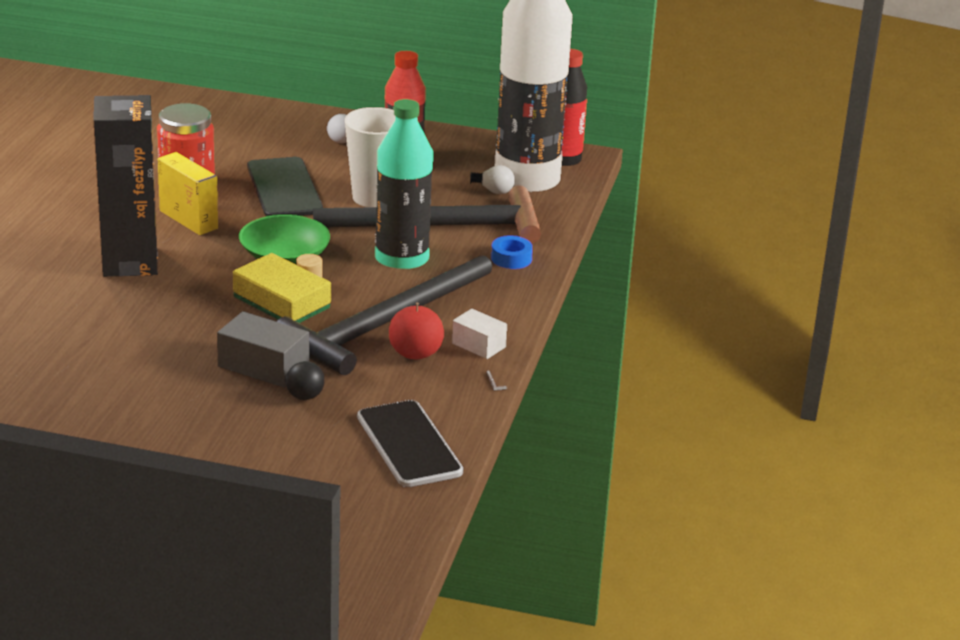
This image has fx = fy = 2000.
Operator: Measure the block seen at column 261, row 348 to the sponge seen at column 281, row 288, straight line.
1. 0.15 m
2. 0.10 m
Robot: 1
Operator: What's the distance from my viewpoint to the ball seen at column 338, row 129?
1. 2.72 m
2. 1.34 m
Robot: 1
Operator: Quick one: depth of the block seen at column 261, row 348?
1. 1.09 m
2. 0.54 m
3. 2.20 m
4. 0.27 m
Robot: 3
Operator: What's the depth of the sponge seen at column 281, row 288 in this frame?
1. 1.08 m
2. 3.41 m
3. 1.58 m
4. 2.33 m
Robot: 4
